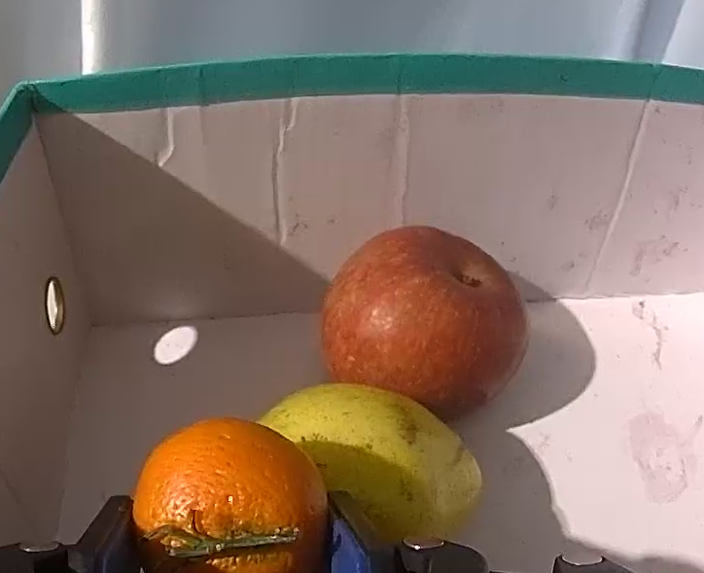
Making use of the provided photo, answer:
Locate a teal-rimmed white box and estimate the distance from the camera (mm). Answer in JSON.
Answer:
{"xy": [419, 68], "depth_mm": 214}

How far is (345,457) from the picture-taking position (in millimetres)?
171

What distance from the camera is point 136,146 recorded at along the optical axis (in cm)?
21.5

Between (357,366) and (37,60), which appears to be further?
(37,60)

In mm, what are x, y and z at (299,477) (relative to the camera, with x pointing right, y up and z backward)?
(-9, -35, -132)

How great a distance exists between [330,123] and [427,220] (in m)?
0.054

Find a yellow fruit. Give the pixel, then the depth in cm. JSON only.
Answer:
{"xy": [379, 463], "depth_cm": 17.1}

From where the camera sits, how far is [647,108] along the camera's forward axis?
233 millimetres

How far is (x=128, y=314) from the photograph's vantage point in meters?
0.266

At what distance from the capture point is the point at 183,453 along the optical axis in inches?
5.11

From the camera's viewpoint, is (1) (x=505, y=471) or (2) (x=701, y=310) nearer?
(1) (x=505, y=471)

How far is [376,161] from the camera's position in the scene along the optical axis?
235 mm

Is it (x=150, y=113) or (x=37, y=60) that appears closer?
(x=150, y=113)

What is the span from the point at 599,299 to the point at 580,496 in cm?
9.5

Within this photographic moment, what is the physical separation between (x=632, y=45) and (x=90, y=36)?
307 mm

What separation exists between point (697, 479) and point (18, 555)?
0.230 m

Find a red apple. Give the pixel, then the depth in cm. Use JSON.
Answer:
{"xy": [422, 321], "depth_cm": 21.1}

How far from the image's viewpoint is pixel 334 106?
0.218 meters

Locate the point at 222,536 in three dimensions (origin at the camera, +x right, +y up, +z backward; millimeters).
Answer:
(-22, -44, -121)

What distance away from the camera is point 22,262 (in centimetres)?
19.4
